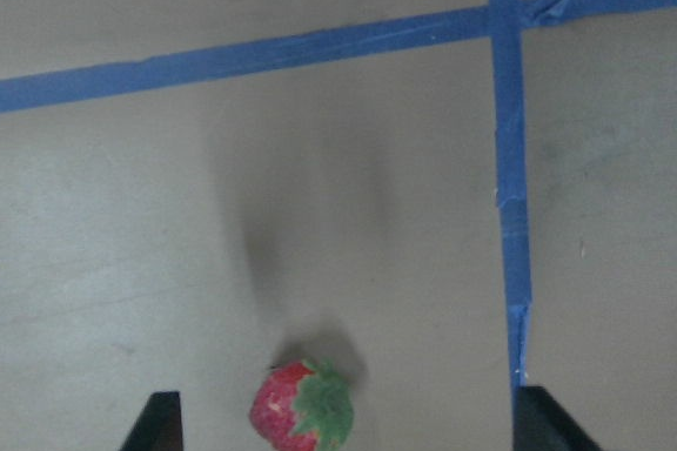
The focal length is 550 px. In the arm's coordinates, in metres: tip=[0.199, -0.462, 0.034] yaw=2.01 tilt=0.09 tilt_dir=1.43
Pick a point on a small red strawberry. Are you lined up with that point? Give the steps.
Small red strawberry: at (302, 411)
Where the gripper would land: (329, 347)
Offset right in the image ≈ -0.011 m
Offset up in the image ≈ -0.010 m
Image right, in the arm's axes = (cos(yaw), sin(yaw)) = (cos(2.01), sin(2.01)) = (-0.425, 0.905)
Image up, in the arm's axes = (-sin(yaw), cos(yaw)) = (-0.905, -0.425)
Move = offset right · image right + offset up · image up = -0.011 · (-0.425, 0.905) + (-0.010) · (-0.905, -0.425) = (0.014, -0.006) m
Goal = tip + move = (0.199, -0.462) + (0.014, -0.006) = (0.213, -0.468) m
Distance to move = √(0.014² + (-0.006)²) = 0.015 m
Lined up (within 0.02 m)? 0.015 < 0.02, so yes
